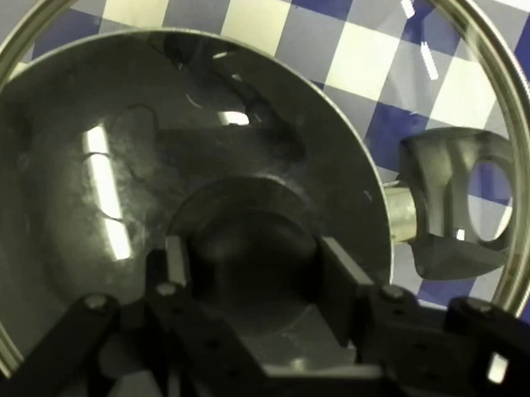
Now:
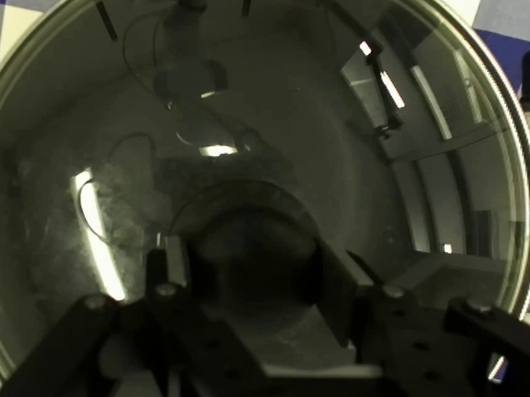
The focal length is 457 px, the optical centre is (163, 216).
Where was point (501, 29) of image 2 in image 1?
[403, 102]
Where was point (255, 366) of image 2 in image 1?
on the gripper
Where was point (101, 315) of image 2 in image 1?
on the gripper
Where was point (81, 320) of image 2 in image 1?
on the gripper
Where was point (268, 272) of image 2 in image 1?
moved
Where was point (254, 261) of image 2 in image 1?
moved
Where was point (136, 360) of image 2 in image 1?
on the gripper
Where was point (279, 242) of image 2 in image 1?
moved
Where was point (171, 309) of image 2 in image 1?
on the gripper
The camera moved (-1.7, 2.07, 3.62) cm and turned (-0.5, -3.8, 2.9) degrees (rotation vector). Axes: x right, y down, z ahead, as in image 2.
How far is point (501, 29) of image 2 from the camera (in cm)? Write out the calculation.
Same point in image 1: (403, 102)
Lens distortion: small
Corrected for the turn = (403, 102) rotated by (0.5, 3.8, -2.9) degrees = (437, 80)
Disparity in x = 437 - 501 = -64 px
Pixels from centre = 437 - 163 = 274 px
Depth = (focal length * move right - pixels from centre * move ahead) / disparity = (457 * (-1.7) - 274 * 3.62) / (-64) = (-776.9 - 991.88) / (-64) = -1768.78 / (-64) = 27.6 cm
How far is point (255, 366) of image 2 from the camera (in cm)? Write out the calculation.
Same point in image 1: it moves with the camera, so can't triangulate
Depth by eye: about 9.1 cm
